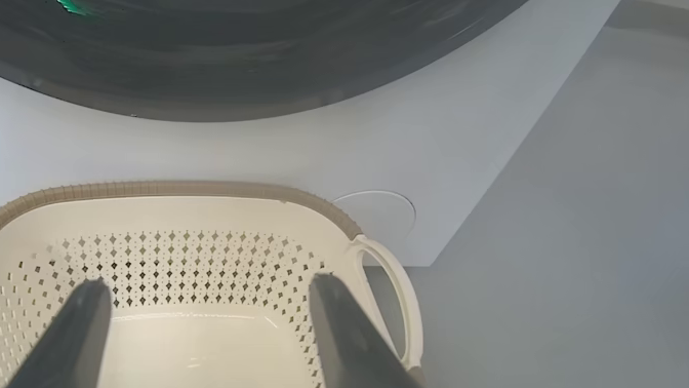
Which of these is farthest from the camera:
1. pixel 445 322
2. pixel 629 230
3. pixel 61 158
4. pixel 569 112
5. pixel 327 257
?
pixel 569 112

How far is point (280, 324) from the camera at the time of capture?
0.454m

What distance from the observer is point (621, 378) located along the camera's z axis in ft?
1.776

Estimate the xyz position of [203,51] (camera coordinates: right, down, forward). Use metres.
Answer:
(-0.074, -0.076, 0.257)

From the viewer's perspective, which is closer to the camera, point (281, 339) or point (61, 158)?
point (61, 158)

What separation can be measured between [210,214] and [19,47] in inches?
7.60

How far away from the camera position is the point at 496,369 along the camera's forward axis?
50.0cm

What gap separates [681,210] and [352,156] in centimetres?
61.8

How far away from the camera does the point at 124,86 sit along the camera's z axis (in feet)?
0.848

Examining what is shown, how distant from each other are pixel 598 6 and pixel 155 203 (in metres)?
0.327

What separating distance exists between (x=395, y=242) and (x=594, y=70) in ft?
2.673

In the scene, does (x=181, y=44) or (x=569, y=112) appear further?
(x=569, y=112)

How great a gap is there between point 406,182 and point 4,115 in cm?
31.3

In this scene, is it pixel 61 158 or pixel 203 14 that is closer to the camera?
pixel 203 14

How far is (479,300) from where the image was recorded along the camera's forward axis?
55.8 centimetres

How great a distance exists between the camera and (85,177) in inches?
13.40

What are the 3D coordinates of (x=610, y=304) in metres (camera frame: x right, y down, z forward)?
(0.285, 0.121, 0.616)

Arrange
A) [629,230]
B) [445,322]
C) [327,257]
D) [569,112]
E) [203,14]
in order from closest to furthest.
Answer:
1. [203,14]
2. [327,257]
3. [445,322]
4. [629,230]
5. [569,112]

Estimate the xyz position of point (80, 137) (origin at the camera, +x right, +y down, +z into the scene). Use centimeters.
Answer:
(-18.0, -4.0, 31.4)

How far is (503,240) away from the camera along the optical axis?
64.2 cm

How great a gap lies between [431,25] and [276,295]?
0.885ft

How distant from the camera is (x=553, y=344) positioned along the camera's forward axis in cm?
54.5

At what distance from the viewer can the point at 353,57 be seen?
0.909 feet
